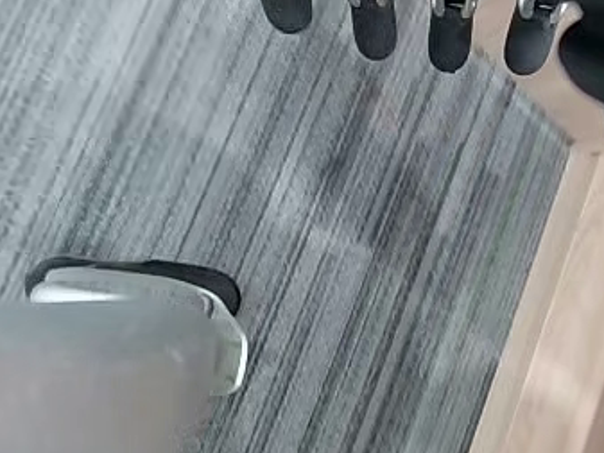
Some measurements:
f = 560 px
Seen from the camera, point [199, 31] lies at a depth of 0.580 metres.
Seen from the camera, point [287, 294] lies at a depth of 0.615 metres.
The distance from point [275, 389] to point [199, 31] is 0.378 metres.
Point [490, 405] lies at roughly 0.654 metres from the camera.
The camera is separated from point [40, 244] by 0.577 metres.
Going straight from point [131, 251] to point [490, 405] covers 0.437 metres.
